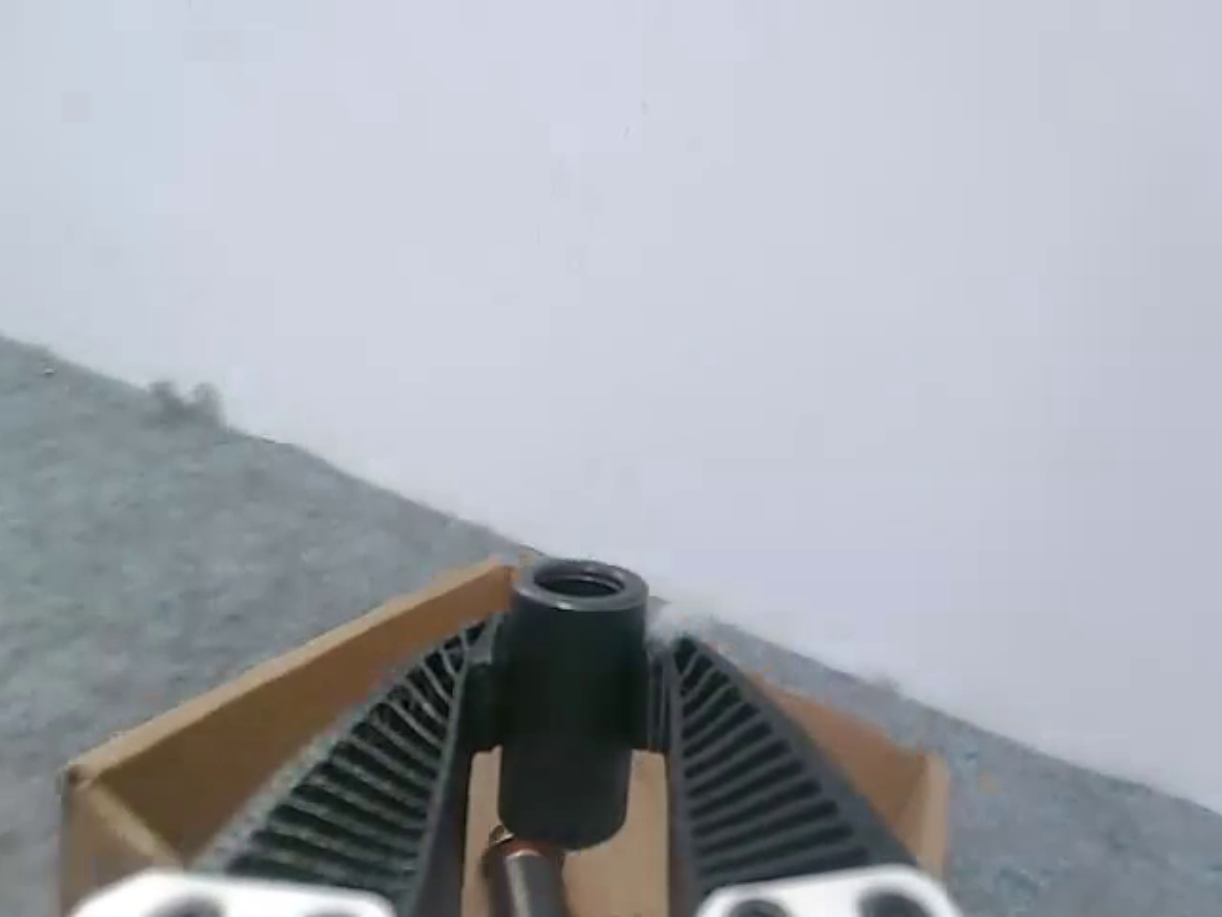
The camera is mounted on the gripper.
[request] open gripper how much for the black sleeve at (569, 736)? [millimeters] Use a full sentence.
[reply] In reality, the black sleeve at (569, 736) is 19 mm wide.
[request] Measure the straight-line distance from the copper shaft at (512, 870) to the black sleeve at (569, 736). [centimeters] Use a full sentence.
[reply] The straight-line distance between the copper shaft at (512, 870) and the black sleeve at (569, 736) is 10.4 cm.
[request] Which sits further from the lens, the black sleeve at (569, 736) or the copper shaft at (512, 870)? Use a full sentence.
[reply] Comparing how far the copper shaft at (512, 870) and the black sleeve at (569, 736) are from the camera, the farther is the copper shaft.
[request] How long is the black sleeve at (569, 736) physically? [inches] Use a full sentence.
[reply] The estimate for the length of the black sleeve at (569, 736) is 1.5 in.
